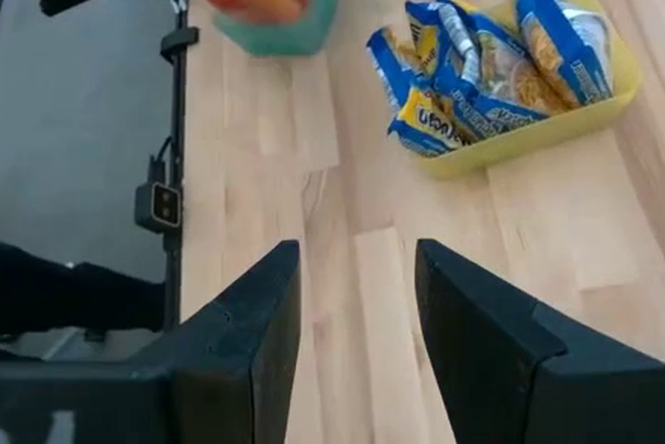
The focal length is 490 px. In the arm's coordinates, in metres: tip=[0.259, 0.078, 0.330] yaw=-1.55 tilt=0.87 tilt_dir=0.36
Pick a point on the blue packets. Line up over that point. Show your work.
Blue packets: pixel (472, 88)
Going straight down, the gripper lands at: (488, 367)
Gap right in the image ~ 0.025 m (measured in the arm's xy plane; from this camera angle, the point appears left of the landing spot)
Gap up in the image ~ 0.187 m
Image right, in the arm's axes = (cos(yaw), sin(yaw)) = (cos(-1.55), sin(-1.55)) = (0.021, -1.000)
Image up, in the arm's axes = (-sin(yaw), cos(yaw)) = (1.000, 0.021)
Move = gap right * image right + gap up * image up = 0.025 * (0.021, -1.000) + 0.187 * (1.000, 0.021) = (0.188, -0.021) m
Goal = tip + move = (0.259, 0.078) + (0.188, -0.021) = (0.447, 0.057) m
Length of the move = sqrt(0.188**2 + (-0.021)**2) = 0.189 m
Lined up before the move (within 0.02 m)? 0.189 >= 0.02, so no
